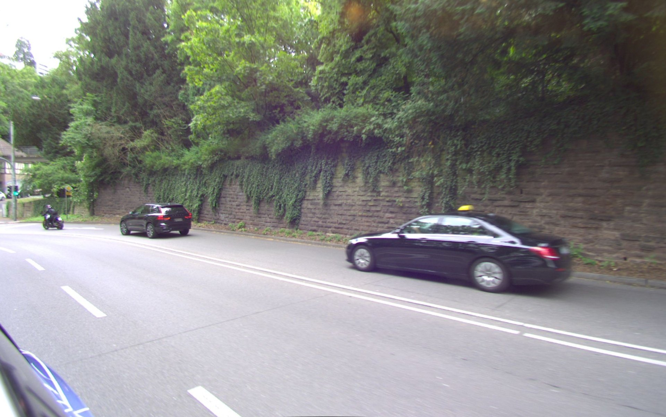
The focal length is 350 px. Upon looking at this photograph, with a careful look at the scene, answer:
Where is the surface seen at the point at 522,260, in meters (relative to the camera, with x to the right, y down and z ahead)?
(3.37, 0.89, 5.98)

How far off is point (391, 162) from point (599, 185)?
580 cm

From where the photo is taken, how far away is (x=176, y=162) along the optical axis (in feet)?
76.5

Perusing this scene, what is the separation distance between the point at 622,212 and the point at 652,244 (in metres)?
0.84

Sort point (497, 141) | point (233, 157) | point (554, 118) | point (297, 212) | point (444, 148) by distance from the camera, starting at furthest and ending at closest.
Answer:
point (233, 157) → point (297, 212) → point (444, 148) → point (497, 141) → point (554, 118)

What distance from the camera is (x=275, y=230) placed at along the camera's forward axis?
1680 centimetres

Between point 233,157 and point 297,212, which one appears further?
point 233,157

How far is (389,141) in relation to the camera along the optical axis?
1196cm

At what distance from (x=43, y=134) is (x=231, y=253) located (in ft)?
122

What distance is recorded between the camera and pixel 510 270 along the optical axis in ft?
20.3

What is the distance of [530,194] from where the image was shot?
913 centimetres

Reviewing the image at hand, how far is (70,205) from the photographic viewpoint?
31028 millimetres

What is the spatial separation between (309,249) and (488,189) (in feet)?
20.4

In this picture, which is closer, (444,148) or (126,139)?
(444,148)

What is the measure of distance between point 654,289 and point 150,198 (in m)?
27.3

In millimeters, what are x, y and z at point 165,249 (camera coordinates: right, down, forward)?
(-6159, 1552, 13164)

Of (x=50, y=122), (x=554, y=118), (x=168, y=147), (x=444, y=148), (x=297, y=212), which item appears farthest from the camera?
(x=50, y=122)

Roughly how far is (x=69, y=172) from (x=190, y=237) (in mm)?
22540

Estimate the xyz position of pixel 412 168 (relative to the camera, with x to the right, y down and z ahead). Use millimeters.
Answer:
(2831, -1264, 11600)

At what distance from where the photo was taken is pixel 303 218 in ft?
50.4

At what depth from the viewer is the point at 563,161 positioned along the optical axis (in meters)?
8.67

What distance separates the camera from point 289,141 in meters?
14.8

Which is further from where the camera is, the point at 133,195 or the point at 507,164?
the point at 133,195
